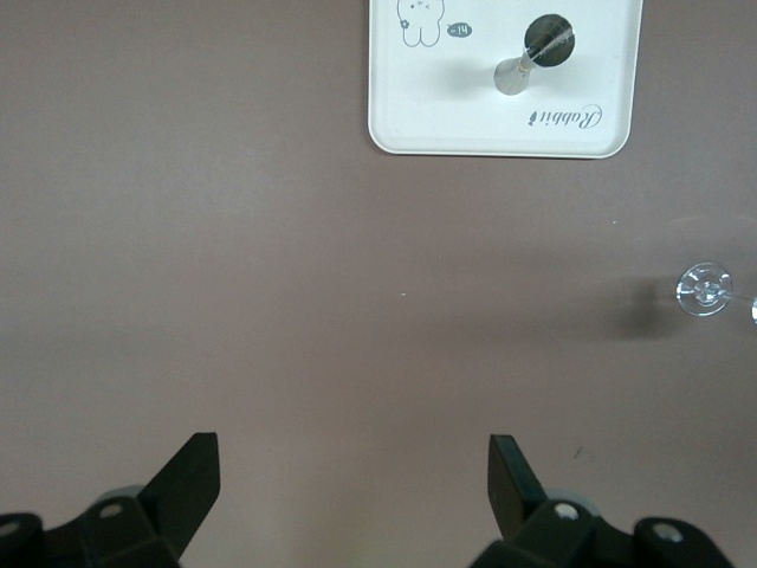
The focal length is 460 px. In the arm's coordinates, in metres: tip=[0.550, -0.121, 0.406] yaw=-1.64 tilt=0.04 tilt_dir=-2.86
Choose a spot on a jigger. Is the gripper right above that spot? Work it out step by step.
Jigger: pixel (550, 40)
Going straight down, the gripper lands at: (369, 296)
Error right in the image: about 0.172 m
Error up in the image: about 0.251 m
Image right, in the arm's axes = (cos(yaw), sin(yaw)) = (cos(-1.64), sin(-1.64)) = (-0.069, -0.998)
Image up, in the arm's axes = (-sin(yaw), cos(yaw)) = (0.998, -0.069)
Move = error right * image right + error up * image up = 0.172 * (-0.069, -0.998) + 0.251 * (0.998, -0.069) = (0.239, -0.189) m
Goal = tip + move = (0.550, -0.121) + (0.239, -0.189) = (0.789, -0.310) m
Length of the move = sqrt(0.239^2 + (-0.189)^2) = 0.305 m
Lined up (within 0.02 m)? 0.305 >= 0.02, so no
